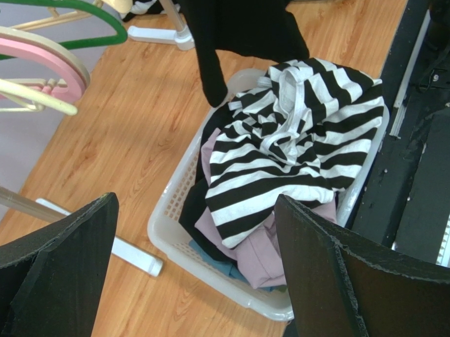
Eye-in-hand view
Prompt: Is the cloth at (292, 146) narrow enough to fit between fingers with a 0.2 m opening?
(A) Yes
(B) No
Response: B

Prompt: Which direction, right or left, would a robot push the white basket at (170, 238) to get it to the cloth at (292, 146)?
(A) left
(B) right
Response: B

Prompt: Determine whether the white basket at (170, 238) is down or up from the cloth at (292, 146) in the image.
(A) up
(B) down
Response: B

